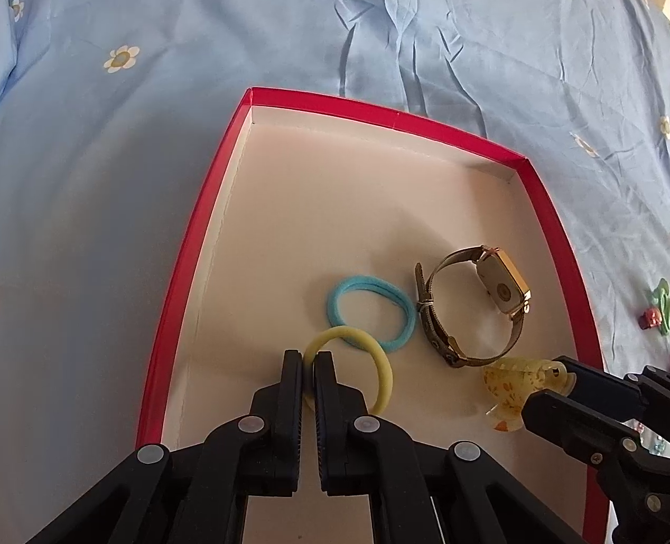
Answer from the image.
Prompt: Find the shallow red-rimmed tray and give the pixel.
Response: x=173, y=296

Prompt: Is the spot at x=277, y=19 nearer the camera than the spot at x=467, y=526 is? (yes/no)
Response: no

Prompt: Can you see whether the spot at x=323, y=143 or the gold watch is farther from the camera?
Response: spot at x=323, y=143

